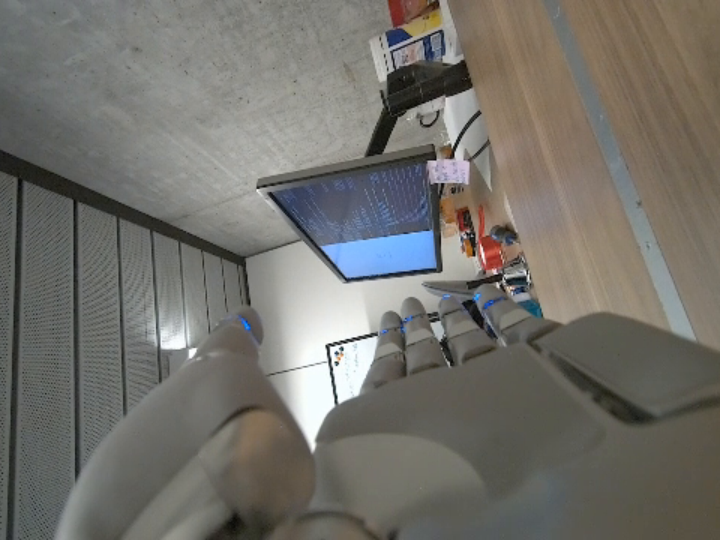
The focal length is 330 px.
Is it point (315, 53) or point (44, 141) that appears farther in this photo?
point (44, 141)

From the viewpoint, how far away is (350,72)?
1274 millimetres

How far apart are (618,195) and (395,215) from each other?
1.900 ft

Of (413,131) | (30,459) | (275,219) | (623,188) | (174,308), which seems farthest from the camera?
(275,219)

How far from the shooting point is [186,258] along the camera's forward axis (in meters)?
2.08

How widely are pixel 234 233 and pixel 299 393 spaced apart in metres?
1.13

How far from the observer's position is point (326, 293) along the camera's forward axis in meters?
2.50

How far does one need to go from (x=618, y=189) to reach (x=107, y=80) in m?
1.44

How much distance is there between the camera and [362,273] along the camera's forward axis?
1127mm

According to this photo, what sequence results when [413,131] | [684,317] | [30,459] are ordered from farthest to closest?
1. [413,131]
2. [30,459]
3. [684,317]

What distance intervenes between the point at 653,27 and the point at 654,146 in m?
0.06

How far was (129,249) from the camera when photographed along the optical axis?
5.603 ft

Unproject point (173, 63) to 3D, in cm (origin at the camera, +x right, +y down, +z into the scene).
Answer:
(-61.2, -61.7, 111.1)

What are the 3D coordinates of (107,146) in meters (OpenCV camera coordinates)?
(-1.032, -0.461, 1.368)

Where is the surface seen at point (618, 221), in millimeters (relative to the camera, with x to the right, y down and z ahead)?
(186, -32, 243)

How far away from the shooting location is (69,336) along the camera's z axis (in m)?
1.33

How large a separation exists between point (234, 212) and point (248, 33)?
110.6 centimetres

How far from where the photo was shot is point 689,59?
161mm

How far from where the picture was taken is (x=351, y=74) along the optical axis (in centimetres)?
128.2

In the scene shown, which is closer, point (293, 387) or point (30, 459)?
point (30, 459)

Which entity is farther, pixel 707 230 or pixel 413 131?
pixel 413 131

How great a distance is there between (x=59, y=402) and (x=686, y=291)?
1.75 m

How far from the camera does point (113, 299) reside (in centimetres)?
154.9
